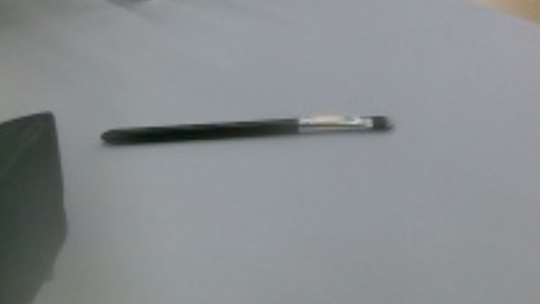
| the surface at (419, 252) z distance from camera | 24.6 centimetres |
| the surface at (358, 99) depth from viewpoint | 33.3 centimetres |
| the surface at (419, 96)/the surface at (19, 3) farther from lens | The surface at (19, 3) |
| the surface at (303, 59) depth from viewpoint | 36.8 centimetres |
